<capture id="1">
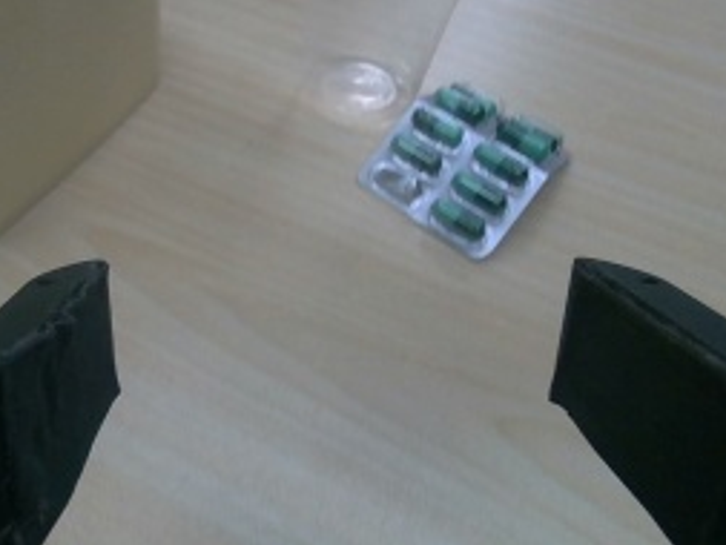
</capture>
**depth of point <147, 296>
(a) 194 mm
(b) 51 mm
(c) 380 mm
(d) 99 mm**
a

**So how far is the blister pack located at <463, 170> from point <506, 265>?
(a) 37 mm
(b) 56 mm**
a

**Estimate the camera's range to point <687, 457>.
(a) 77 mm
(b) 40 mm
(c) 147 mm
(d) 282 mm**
a

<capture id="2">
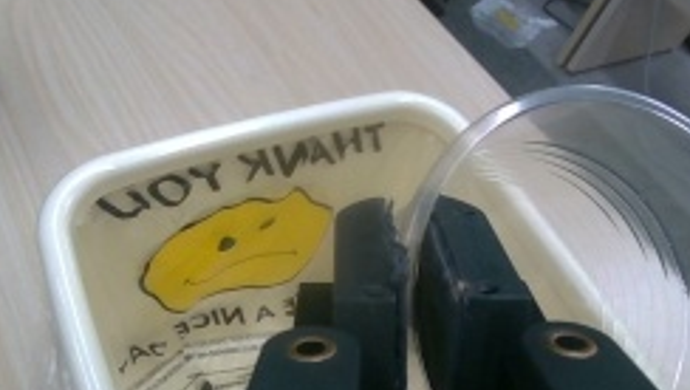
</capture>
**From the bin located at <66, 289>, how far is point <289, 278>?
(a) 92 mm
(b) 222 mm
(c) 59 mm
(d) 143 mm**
d

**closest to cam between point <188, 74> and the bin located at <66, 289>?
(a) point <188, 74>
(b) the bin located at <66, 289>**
b

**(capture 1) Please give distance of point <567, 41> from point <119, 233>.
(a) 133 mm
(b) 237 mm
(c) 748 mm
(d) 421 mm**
b

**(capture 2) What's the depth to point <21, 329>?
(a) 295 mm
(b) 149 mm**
a

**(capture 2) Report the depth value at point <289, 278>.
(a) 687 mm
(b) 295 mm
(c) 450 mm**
b

